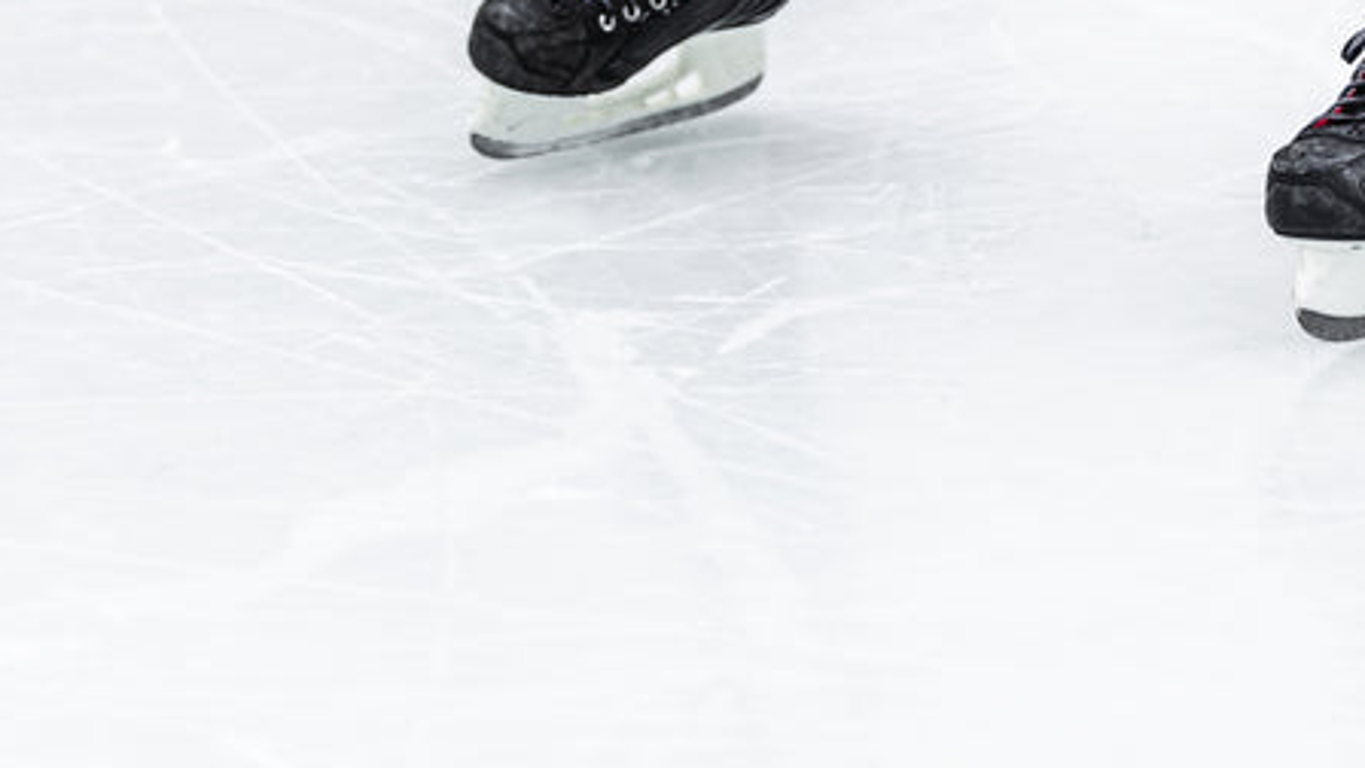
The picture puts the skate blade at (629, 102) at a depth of 3.19 m.
